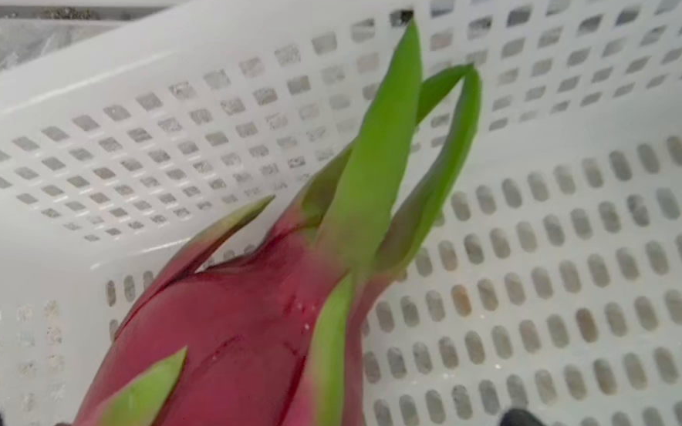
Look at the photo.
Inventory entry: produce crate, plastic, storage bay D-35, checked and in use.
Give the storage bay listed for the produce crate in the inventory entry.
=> The produce crate is listed in storage bay D-35.
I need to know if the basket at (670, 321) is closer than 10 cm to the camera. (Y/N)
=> N
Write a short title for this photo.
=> Dragon fruit in a white basket
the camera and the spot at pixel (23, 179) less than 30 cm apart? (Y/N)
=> Y
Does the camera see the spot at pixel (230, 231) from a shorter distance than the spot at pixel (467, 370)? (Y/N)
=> Y
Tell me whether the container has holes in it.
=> Yes, it does.
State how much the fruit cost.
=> I can't tell the fruit's price from a photo.
